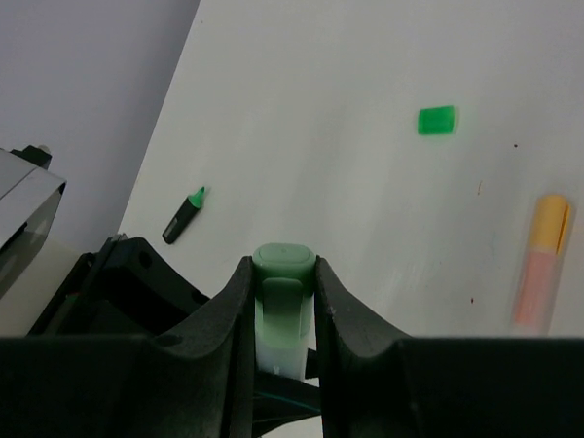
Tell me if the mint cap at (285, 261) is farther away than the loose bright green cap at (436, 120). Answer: no
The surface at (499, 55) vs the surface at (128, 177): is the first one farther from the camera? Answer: no
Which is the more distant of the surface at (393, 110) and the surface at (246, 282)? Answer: surface at (393, 110)
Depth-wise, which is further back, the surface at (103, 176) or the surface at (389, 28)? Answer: surface at (103, 176)
